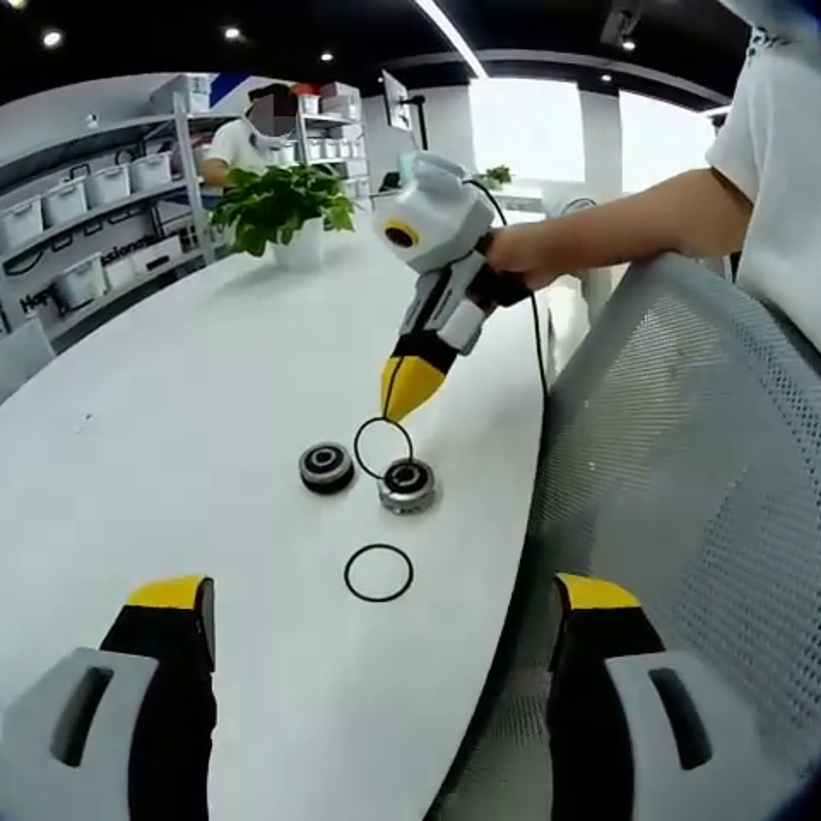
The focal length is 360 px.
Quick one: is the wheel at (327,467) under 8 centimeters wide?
yes
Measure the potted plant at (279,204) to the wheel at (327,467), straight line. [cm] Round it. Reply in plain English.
The actual distance between the potted plant at (279,204) and the wheel at (327,467) is close to 73 centimeters.
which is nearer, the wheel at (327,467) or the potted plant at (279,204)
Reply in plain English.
Of the wheel at (327,467) and the potted plant at (279,204), the camera is closer to the wheel.
